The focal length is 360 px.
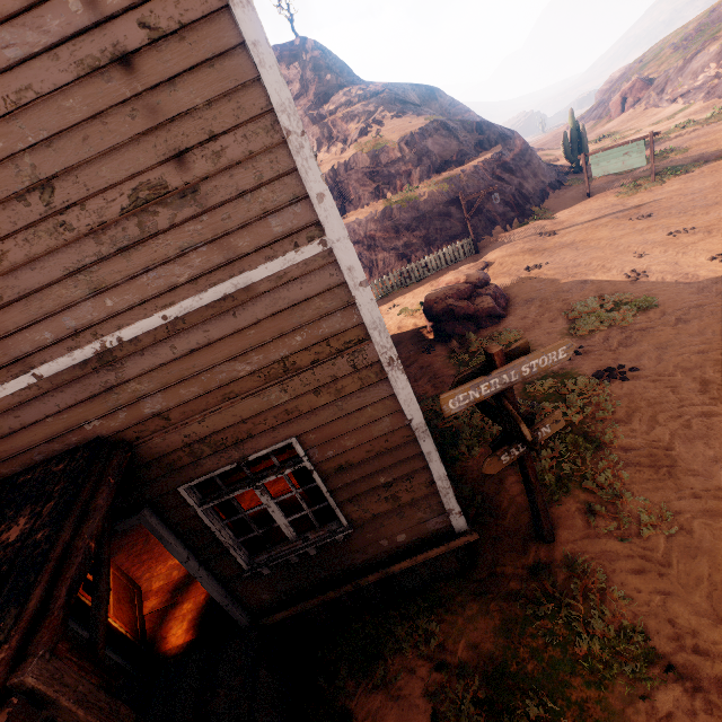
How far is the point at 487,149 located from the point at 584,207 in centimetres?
868

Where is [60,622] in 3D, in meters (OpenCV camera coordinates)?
(-2.02, 1.75, 2.42)

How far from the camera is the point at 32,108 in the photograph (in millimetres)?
2582

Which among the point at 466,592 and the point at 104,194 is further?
the point at 466,592

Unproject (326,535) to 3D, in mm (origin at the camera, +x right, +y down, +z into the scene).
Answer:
(-424, 2148, 4449)

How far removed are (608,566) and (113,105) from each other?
22.8 feet

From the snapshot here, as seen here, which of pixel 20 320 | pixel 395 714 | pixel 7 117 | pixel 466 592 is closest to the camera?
pixel 7 117

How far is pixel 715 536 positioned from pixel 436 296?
29.3 feet

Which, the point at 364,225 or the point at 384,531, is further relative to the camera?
the point at 364,225

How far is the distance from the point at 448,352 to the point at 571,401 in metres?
4.24

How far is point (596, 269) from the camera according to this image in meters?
11.8

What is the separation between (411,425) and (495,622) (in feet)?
9.48

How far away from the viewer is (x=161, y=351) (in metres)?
3.36

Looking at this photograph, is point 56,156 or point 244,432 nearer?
point 56,156

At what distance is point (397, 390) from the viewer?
3814 millimetres

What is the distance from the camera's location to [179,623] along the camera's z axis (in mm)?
5328

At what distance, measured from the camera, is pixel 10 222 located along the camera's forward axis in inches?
111

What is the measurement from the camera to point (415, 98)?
3516 cm

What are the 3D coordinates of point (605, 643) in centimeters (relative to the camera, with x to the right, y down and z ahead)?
(271, 314, 401)

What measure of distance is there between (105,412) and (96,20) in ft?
10.1

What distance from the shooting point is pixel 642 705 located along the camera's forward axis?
3.53 metres

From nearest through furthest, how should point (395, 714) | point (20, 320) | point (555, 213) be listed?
point (20, 320), point (395, 714), point (555, 213)

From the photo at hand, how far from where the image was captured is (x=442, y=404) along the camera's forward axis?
150 inches
